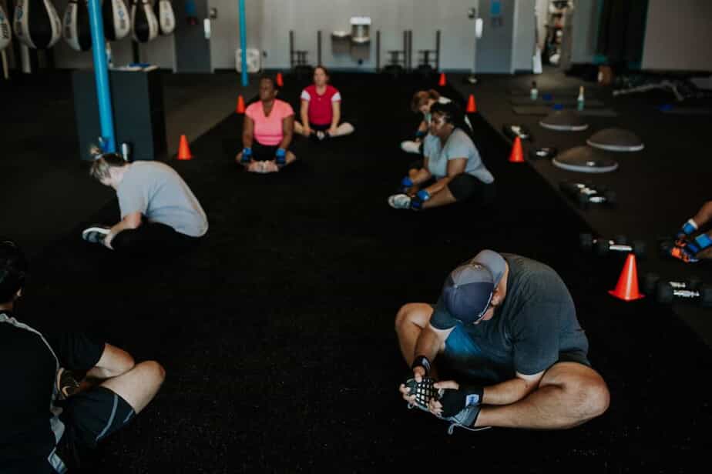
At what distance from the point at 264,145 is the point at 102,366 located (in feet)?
16.1

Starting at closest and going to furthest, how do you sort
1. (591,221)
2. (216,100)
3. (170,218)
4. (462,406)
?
(462,406)
(170,218)
(591,221)
(216,100)

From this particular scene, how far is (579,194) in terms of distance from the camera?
233 inches

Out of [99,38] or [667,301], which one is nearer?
[667,301]

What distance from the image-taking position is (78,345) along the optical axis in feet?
7.73

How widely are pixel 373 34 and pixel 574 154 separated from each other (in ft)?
36.5

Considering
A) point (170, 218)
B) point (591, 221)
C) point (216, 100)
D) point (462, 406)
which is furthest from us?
point (216, 100)

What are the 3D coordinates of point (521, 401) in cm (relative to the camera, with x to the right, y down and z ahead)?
(58, 57, 263)

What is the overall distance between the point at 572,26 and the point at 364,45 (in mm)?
4629

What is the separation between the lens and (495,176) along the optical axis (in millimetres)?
7078

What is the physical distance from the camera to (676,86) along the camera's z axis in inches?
494

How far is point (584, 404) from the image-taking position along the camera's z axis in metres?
2.61

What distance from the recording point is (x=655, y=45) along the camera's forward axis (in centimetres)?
1215

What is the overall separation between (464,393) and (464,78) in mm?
14019

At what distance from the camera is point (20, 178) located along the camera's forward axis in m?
6.52

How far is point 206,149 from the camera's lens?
324 inches

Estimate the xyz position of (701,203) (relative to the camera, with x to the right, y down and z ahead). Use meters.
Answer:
(2.77, -0.27, 6.07)

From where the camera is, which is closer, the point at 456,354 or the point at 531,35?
the point at 456,354

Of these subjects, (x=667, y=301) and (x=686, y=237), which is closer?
(x=667, y=301)

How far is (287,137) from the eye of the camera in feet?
23.3

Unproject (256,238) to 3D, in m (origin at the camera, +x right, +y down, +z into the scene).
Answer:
(-0.67, 0.01, 5.10)

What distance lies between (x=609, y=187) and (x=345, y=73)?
1160 cm

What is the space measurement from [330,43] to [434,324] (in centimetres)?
1582
